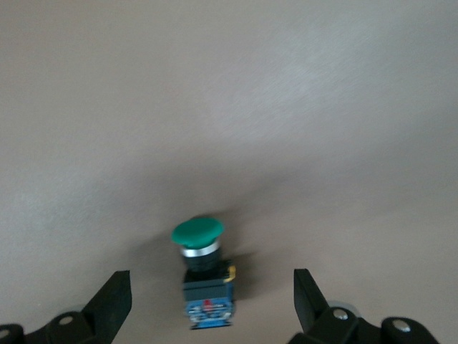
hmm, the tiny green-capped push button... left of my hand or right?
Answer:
left
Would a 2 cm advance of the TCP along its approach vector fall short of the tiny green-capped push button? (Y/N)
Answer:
Y
